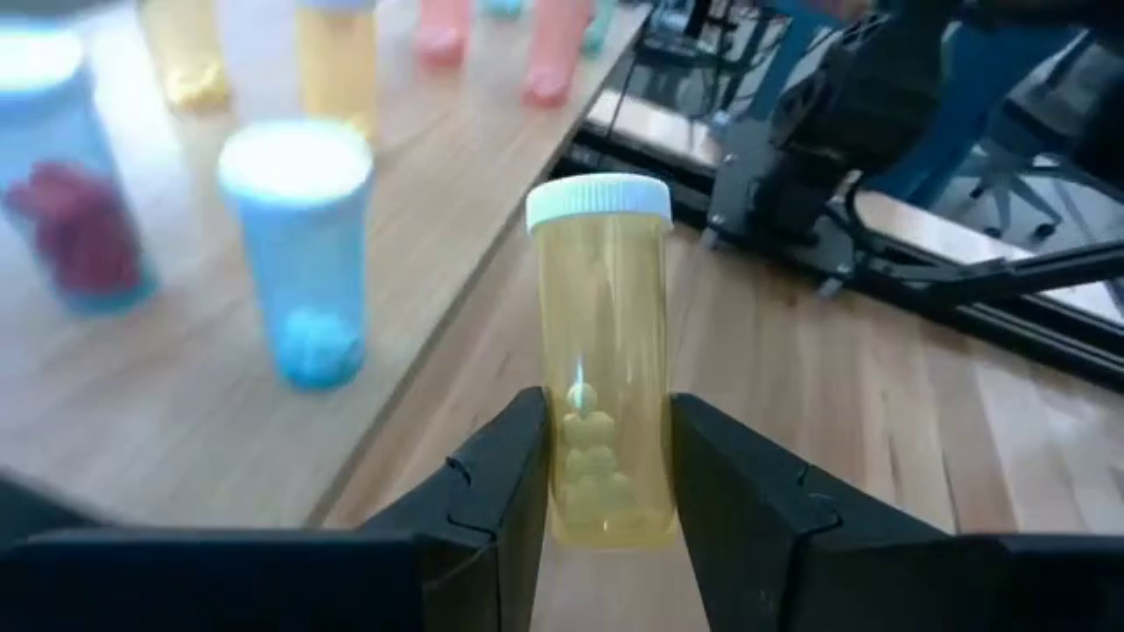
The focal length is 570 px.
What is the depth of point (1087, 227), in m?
2.511
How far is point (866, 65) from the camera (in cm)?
34.2
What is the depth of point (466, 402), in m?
0.313
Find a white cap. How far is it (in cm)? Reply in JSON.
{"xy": [599, 193], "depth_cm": 9.9}
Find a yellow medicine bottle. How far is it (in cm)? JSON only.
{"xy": [338, 41], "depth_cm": 17.3}
